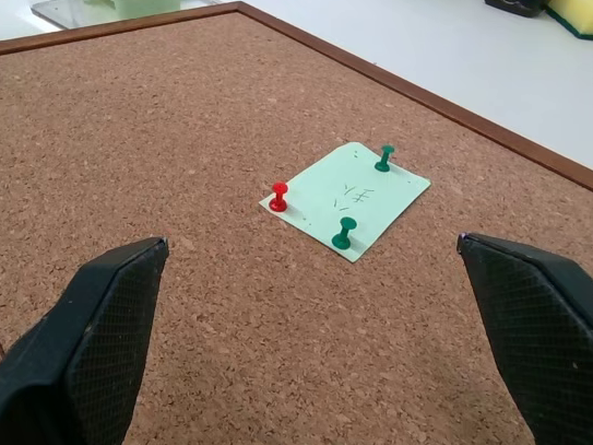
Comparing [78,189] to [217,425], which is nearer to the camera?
[217,425]

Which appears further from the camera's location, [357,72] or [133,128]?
[357,72]

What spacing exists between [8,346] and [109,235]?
0.053 m

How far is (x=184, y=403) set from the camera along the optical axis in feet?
0.405

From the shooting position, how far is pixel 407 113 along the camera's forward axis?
0.271m

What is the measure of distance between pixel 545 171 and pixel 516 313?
0.190m

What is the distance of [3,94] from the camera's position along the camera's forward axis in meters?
0.231

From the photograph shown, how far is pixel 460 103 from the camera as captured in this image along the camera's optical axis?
1.013 feet

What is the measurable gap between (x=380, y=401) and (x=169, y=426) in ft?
0.205

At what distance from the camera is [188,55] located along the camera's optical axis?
0.971 feet

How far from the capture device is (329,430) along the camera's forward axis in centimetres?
12.4

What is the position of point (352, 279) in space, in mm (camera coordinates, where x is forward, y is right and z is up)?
(167, 21, -22)

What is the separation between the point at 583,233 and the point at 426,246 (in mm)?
82

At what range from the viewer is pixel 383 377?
13.9 cm

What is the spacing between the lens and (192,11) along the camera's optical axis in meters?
0.358

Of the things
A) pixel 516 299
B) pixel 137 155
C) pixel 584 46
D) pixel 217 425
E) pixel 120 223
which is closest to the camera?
pixel 516 299

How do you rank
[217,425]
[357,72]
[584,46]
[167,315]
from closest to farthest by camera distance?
[217,425]
[167,315]
[357,72]
[584,46]

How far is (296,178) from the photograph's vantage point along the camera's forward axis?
207 millimetres

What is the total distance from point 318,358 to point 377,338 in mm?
23

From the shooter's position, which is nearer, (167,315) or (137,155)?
(167,315)

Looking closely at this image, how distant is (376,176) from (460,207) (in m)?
0.042

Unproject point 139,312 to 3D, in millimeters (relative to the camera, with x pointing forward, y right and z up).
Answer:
(81, -30, -17)

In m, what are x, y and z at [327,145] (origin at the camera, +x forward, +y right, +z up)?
(0.232, 0.016, 0.041)
